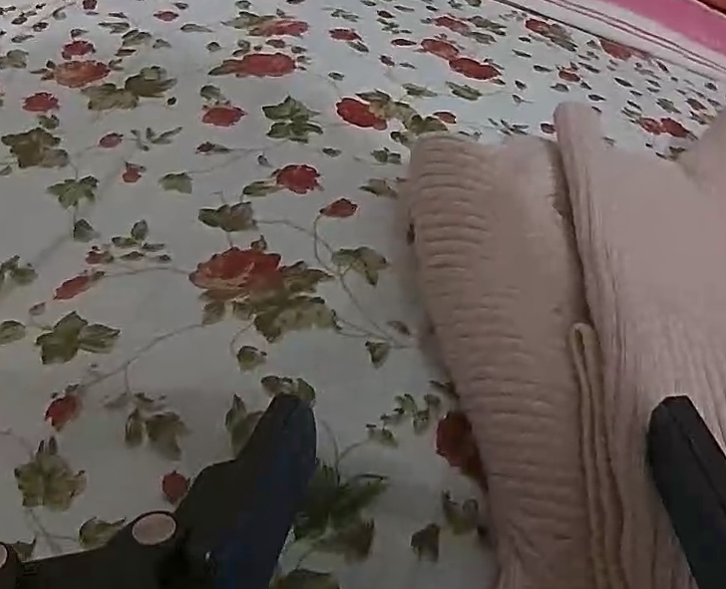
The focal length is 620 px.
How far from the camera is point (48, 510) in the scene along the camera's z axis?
0.370 feet

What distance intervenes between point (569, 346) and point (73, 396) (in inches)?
4.51

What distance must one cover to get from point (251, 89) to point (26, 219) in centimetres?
9.8

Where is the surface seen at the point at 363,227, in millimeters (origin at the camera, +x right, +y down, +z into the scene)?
(0, -19, 180)

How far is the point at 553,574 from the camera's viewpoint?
11.1 cm

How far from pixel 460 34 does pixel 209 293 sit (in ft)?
0.72

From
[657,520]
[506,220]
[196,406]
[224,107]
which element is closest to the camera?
[657,520]

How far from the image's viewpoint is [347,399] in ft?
0.45

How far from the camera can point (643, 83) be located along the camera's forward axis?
1.044ft

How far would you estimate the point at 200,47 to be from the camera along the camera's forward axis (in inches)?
9.11

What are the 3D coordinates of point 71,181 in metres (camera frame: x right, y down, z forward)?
(-0.090, -0.032, 0.169)

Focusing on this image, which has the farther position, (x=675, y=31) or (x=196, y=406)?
(x=675, y=31)

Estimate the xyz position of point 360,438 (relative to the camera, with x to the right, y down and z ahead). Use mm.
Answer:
(-1, 32, 134)

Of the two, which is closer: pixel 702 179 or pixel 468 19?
pixel 702 179

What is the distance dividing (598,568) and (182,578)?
0.08m

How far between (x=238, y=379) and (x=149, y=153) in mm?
88

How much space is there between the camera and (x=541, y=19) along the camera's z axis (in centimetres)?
34.0

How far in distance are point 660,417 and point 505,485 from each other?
1.46 inches

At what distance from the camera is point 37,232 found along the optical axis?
0.15m

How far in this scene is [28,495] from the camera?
0.11 metres

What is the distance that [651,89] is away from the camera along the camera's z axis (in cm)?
31.7

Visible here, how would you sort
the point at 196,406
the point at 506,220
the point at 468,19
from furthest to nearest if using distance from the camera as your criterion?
the point at 468,19
the point at 506,220
the point at 196,406

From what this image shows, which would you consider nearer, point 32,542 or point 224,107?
point 32,542
